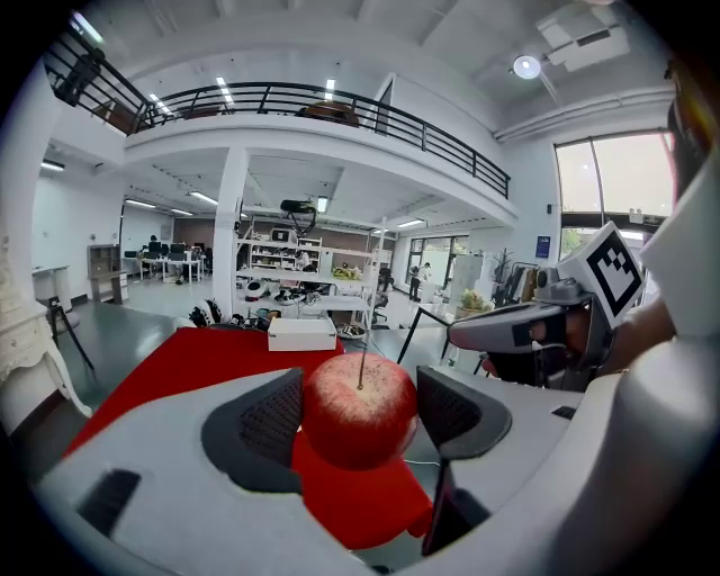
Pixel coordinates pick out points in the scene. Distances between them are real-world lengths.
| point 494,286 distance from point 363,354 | 13.8 feet |
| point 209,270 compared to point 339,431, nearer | Point 339,431 |
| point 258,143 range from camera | 5.2 feet |
